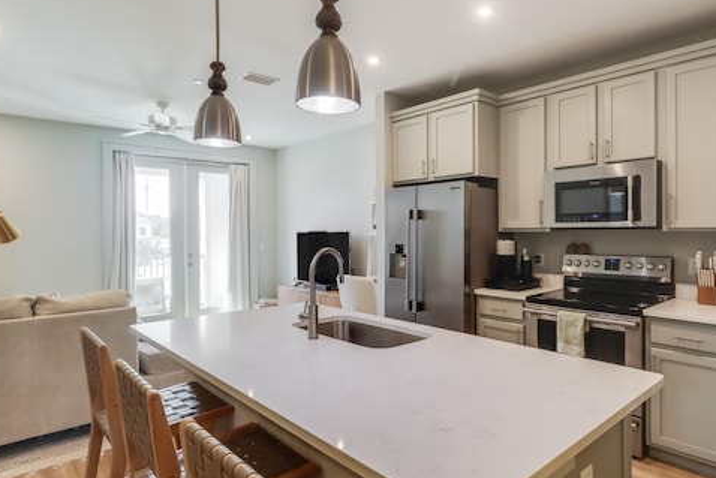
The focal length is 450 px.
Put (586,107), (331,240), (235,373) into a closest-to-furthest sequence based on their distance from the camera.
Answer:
1. (235,373)
2. (586,107)
3. (331,240)

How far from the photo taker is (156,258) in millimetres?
6093

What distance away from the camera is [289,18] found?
2765 mm

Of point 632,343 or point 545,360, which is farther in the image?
point 632,343

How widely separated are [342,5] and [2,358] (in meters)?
2.89

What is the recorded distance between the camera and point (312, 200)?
6.32 meters

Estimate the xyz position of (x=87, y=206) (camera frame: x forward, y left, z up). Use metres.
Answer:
(5.51, 3.13, 0.38)

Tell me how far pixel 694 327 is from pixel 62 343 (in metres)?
3.75

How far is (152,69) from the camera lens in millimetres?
3709

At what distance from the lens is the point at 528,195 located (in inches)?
134

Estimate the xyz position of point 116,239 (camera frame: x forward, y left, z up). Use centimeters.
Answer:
(562, 288, -1)

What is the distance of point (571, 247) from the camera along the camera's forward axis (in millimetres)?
3317

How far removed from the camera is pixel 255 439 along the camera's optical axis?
154 centimetres

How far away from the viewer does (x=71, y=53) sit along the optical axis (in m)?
3.40

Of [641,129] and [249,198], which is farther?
[249,198]

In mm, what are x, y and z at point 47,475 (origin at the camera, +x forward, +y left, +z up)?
(2632, 1738, -1334)

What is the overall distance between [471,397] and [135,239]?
559 centimetres

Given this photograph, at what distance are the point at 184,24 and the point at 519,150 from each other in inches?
97.4

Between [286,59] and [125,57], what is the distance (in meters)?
1.18

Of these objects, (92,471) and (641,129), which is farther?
(641,129)

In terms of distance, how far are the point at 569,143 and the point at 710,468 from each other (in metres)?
2.13

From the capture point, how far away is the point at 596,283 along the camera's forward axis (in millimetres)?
3150

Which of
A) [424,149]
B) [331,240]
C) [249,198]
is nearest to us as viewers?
[424,149]
